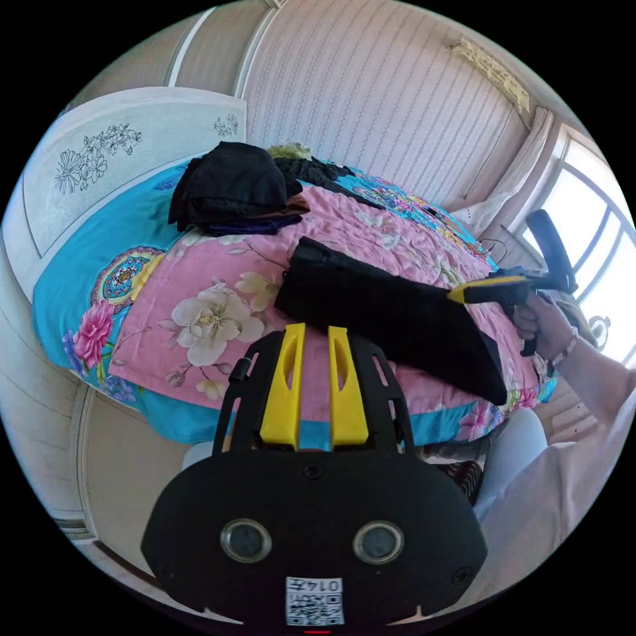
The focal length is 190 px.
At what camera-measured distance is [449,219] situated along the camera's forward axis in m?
1.702

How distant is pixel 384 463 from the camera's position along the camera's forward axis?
0.048 m

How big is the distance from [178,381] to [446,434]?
0.646 meters

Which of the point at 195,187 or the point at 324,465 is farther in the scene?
the point at 195,187

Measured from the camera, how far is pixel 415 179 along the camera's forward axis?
1.906m

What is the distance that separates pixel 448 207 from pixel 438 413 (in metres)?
3.144

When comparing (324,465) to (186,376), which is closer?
(324,465)

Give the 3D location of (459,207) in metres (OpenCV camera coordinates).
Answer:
(2.174, -1.816, 2.061)

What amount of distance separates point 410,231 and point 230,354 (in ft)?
3.309

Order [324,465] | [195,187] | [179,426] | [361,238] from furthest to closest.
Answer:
[361,238], [195,187], [179,426], [324,465]

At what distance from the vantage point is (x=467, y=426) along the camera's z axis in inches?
15.86

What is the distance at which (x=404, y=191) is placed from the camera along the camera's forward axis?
1813mm

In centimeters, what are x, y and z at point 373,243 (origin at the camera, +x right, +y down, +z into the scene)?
(20.6, -30.8, 66.0)

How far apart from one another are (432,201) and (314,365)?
3.090 meters

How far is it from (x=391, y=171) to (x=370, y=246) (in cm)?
228.5

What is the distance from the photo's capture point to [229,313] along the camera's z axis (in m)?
0.322

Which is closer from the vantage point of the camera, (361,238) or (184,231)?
(184,231)

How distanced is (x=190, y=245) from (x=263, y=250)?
0.201 metres

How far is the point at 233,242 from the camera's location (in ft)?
1.424

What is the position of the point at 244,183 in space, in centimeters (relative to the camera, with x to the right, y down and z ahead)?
(-21.2, -39.8, 41.3)

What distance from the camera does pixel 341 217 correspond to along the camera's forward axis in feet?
2.303

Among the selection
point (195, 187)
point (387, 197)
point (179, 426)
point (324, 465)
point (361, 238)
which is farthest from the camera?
point (387, 197)

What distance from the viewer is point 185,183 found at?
14.33 inches
